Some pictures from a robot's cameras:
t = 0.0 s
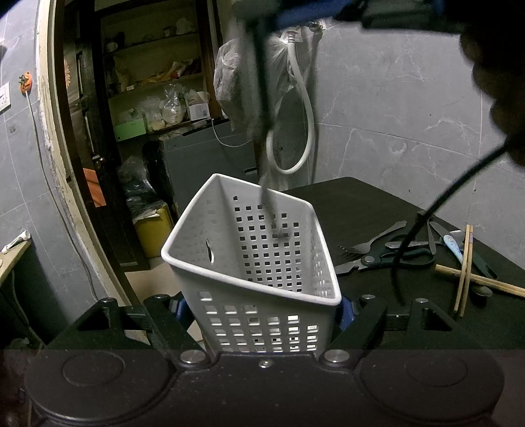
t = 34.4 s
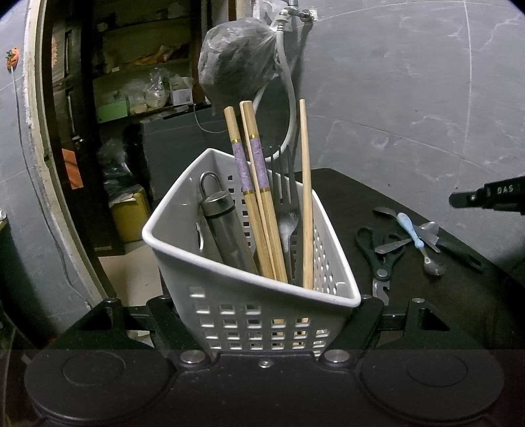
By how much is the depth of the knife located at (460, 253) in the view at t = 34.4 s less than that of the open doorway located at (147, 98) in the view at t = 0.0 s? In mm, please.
1288
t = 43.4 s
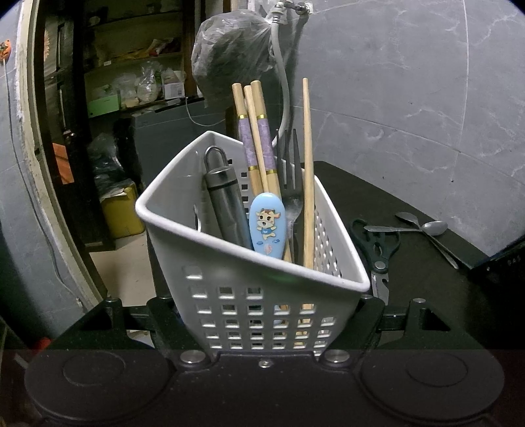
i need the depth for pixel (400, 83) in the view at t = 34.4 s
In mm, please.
384
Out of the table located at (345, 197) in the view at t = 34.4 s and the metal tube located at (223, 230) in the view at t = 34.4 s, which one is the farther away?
table
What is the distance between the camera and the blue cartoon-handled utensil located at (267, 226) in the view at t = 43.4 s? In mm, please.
154
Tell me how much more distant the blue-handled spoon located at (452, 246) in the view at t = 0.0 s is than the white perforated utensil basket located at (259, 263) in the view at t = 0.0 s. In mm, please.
105
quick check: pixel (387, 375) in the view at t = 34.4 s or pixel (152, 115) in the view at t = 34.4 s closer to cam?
pixel (387, 375) in the view at t = 34.4 s
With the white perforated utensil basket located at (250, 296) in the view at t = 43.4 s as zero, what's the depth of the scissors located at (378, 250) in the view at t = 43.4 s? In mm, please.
243
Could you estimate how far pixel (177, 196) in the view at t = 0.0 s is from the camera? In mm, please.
1162
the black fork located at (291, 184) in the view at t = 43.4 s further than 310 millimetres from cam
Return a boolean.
False
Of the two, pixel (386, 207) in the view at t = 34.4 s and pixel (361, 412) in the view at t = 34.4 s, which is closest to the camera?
pixel (361, 412) in the view at t = 34.4 s
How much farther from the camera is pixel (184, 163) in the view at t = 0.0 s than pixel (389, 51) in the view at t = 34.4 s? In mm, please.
714
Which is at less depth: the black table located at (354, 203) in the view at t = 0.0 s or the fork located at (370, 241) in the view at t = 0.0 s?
fork
